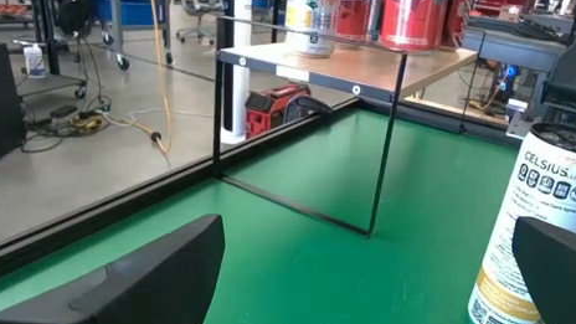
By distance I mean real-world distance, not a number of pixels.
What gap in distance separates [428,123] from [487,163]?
181 millimetres

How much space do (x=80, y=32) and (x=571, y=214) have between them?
414.9 centimetres

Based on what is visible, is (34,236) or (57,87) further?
(57,87)

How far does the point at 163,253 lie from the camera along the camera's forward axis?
0.08 meters

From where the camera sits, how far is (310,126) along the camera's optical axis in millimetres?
647

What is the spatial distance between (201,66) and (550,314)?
14.808 ft

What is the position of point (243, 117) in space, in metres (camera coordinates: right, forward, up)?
(-0.255, 2.452, 0.267)

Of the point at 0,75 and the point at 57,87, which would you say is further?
the point at 57,87

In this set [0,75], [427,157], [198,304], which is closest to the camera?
[198,304]

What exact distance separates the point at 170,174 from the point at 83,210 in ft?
0.31

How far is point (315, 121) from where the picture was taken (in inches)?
25.88

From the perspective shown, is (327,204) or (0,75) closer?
(327,204)

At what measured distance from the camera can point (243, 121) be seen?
246.4cm

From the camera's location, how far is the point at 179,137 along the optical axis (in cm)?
278.9

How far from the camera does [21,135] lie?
252.0 cm

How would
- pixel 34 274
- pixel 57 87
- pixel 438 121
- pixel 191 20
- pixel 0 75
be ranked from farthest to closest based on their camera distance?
pixel 191 20 → pixel 57 87 → pixel 0 75 → pixel 438 121 → pixel 34 274

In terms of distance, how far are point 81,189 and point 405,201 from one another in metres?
2.01

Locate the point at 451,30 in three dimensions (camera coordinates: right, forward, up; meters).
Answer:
(0.252, 0.595, 0.204)

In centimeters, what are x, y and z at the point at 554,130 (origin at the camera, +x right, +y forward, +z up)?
(16.1, 22.5, 1.9)

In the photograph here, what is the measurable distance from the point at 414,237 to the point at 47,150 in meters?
2.58

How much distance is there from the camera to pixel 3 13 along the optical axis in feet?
12.71

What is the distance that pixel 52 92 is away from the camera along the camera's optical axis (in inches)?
131.05

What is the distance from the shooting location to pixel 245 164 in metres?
0.52
